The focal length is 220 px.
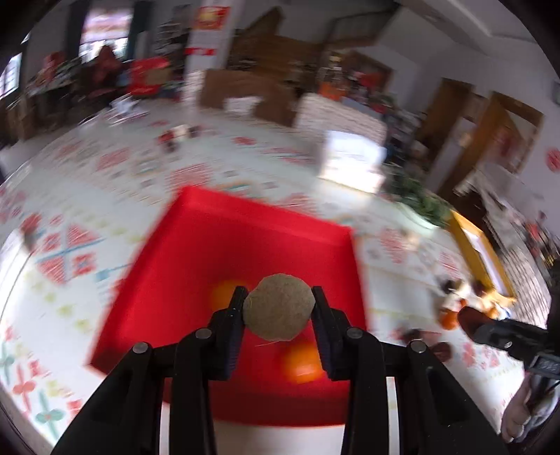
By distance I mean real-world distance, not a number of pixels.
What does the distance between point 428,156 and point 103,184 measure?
3.88 m

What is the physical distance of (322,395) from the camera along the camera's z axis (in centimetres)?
15.5

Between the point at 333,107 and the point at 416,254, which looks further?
the point at 333,107

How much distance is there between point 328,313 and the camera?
9.4cm

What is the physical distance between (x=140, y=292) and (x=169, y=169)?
232 millimetres

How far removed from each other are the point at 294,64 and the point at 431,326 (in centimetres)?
404.6

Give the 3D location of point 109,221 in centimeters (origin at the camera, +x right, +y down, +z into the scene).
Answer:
(-22.1, -1.9, 21.6)

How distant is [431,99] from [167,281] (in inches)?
180.26

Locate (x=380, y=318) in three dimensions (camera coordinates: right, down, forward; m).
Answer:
(0.127, 0.103, 0.235)

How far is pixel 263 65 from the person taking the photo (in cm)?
279.5

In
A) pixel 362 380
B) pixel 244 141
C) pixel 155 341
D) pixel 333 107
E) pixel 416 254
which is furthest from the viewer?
pixel 333 107

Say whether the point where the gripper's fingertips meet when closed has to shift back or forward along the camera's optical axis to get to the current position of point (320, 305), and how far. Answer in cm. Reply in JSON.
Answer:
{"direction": "back", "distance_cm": 3.0}

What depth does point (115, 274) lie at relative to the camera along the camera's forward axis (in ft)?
0.58

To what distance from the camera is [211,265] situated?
0.726 ft

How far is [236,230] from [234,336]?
19.3 centimetres

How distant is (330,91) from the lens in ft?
6.88

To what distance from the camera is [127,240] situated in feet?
0.69

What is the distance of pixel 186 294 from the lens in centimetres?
19.0

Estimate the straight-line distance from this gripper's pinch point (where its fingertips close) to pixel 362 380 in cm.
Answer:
8.2

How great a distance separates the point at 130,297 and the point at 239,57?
3.97 metres

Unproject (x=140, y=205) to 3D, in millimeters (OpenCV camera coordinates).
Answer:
(-191, -42, 251)

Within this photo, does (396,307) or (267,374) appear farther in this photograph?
(396,307)

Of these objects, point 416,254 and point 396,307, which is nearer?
point 396,307

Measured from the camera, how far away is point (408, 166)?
119.62 inches

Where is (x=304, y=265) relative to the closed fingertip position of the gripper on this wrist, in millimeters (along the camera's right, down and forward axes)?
(31, 0, 128)

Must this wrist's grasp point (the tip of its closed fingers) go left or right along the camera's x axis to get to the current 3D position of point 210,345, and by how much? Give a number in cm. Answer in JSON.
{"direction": "left", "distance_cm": 2.6}

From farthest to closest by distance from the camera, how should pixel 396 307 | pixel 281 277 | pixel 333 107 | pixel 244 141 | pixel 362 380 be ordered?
pixel 333 107 > pixel 244 141 > pixel 396 307 > pixel 281 277 > pixel 362 380
